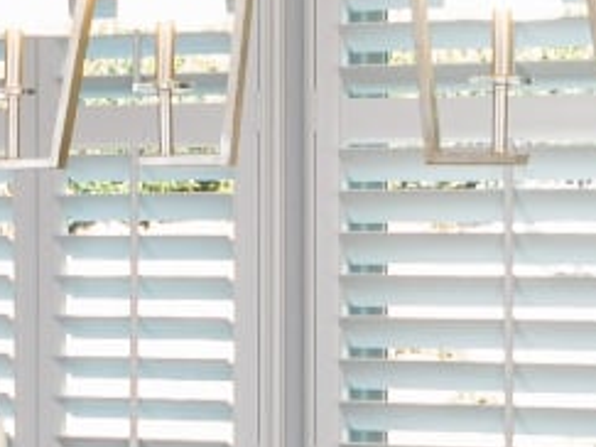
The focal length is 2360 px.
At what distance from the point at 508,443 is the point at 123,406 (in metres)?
0.71

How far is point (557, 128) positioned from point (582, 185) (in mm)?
99

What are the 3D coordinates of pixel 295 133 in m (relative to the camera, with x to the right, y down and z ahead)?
(0.00, -0.15, 3.98)

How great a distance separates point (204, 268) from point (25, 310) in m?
0.35

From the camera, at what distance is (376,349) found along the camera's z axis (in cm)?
392

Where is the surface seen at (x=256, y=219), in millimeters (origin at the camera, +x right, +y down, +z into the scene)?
(-67, -6, 3993)

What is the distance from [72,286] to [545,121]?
92 centimetres

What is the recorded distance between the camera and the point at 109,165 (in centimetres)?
413

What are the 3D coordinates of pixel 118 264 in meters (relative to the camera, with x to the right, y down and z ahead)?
(-0.30, 0.07, 4.11)

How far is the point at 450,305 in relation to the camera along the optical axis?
12.6 feet

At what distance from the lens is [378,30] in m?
3.89

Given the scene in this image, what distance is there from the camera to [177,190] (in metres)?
4.06

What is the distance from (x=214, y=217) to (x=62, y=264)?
300mm

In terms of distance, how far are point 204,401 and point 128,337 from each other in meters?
0.18

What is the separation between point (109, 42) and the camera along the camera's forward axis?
416 cm

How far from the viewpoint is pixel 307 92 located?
3.96 meters

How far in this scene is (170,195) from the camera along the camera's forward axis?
4.07 m

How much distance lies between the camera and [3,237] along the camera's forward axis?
4.23m
